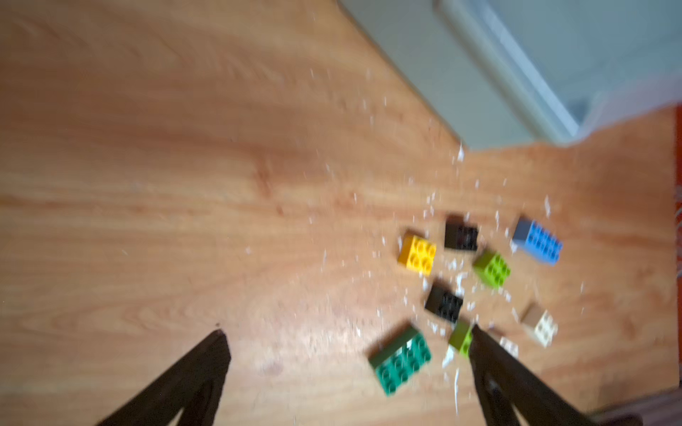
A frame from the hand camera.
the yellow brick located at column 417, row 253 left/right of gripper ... Right
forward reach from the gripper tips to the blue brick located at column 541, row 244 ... 20.7 centimeters
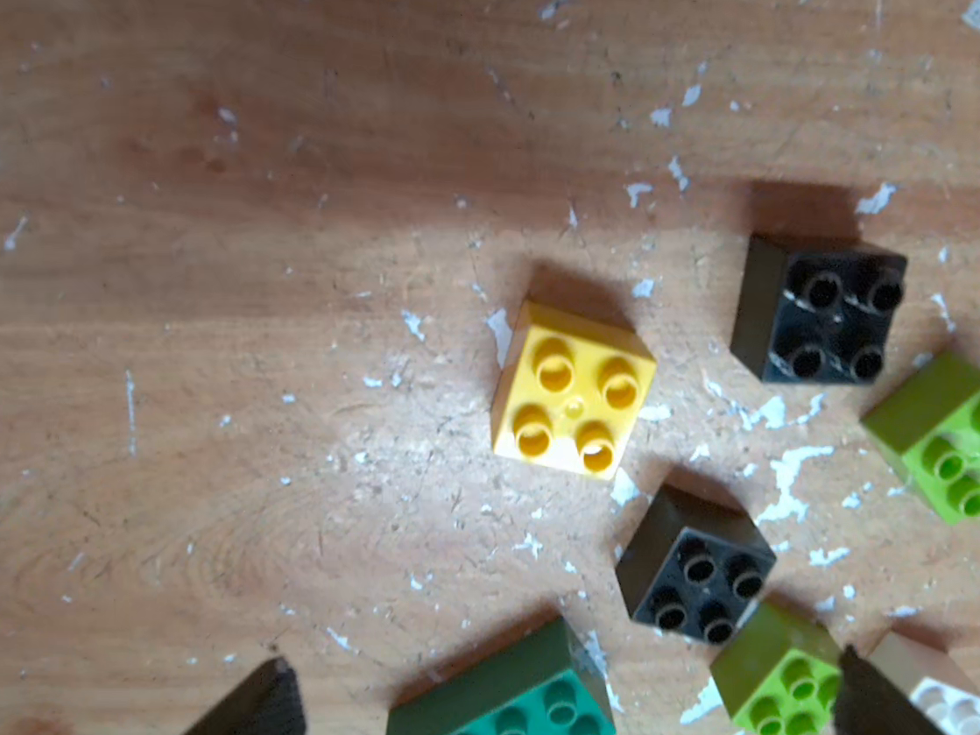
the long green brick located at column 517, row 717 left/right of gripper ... Left
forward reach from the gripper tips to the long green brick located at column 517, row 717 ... 4.6 centimeters
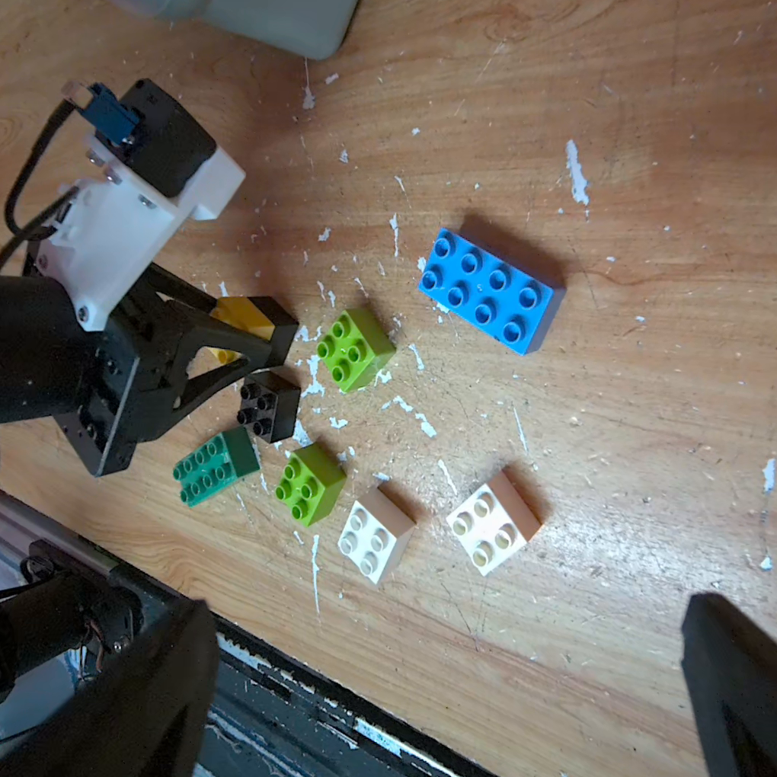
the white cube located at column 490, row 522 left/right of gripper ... Right
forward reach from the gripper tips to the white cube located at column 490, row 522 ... 11.9 centimeters
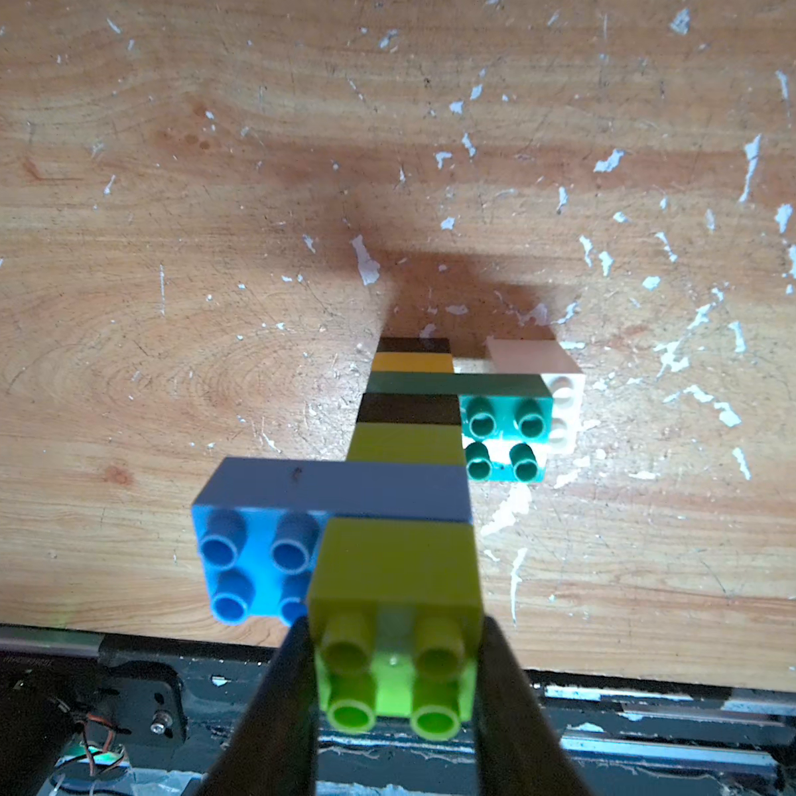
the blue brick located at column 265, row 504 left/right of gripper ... Left
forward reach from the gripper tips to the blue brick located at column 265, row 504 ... 0.8 centimeters
